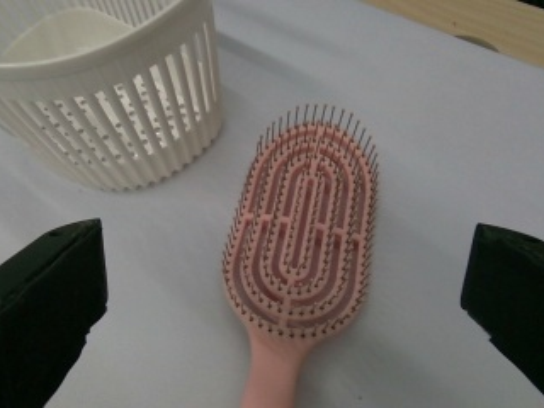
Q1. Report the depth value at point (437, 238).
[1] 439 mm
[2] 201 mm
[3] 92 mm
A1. 2

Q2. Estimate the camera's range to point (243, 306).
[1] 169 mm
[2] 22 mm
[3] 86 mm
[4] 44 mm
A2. 1

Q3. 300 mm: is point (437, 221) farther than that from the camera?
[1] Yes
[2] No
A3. 2

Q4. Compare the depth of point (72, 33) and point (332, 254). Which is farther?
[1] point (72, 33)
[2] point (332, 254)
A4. 1

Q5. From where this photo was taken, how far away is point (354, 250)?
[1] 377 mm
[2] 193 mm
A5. 2

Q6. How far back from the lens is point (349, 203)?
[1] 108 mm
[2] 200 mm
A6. 2

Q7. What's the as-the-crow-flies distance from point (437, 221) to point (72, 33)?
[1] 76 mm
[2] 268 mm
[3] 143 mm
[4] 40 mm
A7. 2

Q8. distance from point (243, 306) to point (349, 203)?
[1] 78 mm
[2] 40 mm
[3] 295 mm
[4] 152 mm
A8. 1

